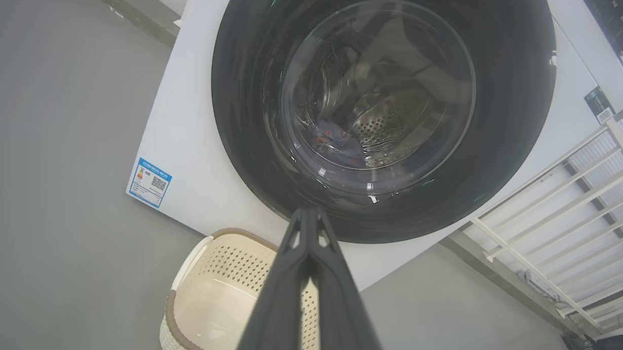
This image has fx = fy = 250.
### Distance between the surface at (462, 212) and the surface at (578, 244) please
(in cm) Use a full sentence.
Going straight from the surface at (462, 212) to the surface at (578, 244) covers 170.9 centimetres.

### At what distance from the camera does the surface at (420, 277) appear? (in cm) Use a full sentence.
The surface at (420, 277) lies at roughly 108.9 centimetres from the camera.

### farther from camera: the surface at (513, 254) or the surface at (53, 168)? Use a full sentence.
In this photo, of the surface at (513, 254) and the surface at (53, 168), the more distant one is the surface at (513, 254).

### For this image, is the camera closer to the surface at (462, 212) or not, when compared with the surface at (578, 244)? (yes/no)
yes

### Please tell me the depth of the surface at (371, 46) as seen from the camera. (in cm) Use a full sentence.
The picture puts the surface at (371, 46) at a depth of 37.2 centimetres.

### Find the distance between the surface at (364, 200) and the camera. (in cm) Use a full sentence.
The surface at (364, 200) appears at a camera distance of 46.6 centimetres.

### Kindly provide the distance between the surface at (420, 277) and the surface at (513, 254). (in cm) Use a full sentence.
Measured point to point, the surface at (420, 277) and the surface at (513, 254) are 90.0 centimetres apart.

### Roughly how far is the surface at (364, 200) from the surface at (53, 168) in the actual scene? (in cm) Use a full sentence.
The real-world distance between the surface at (364, 200) and the surface at (53, 168) is approximately 62.7 centimetres.

